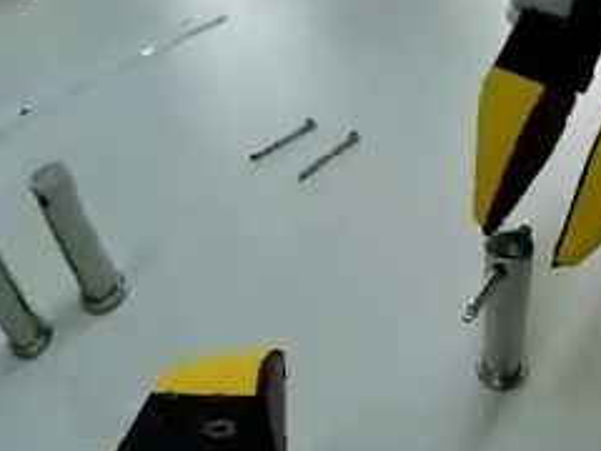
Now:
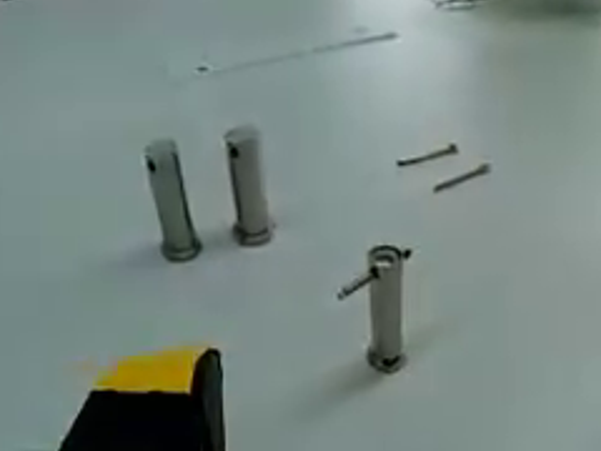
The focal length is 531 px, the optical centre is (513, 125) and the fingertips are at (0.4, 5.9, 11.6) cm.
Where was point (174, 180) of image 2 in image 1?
out of view
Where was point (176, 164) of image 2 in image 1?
out of view
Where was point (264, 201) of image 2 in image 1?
[102, 254]
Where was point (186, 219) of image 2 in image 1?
[20, 303]
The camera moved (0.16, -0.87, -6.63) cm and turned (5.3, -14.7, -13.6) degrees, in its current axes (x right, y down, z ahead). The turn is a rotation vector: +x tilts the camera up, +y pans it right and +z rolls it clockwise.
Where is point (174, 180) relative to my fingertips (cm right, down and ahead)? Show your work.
In image 1: out of view, so can't triangulate
Estimated depth ≈ 23.5 cm
Right of the camera ≈ -17.7 cm
Down from the camera ≈ 2.9 cm
From the fingertips = (right, down, depth) - fingertips = (-17.7, 2.9, 23.5) - (0.4, 5.9, 11.6) = (-18.1, -3.0, 11.9) cm
Between the fingers? no
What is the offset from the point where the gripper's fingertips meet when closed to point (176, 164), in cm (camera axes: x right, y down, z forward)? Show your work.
In image 1: out of view, so can't triangulate
Estimated depth ≈ 23.6 cm
Right of the camera ≈ -17.6 cm
Down from the camera ≈ 2.0 cm
From the fingertips = (right, down, depth) - fingertips = (-17.6, 2.0, 23.6) - (0.4, 5.9, 11.6) = (-18.0, -3.9, 12.0) cm
Between the fingers? no
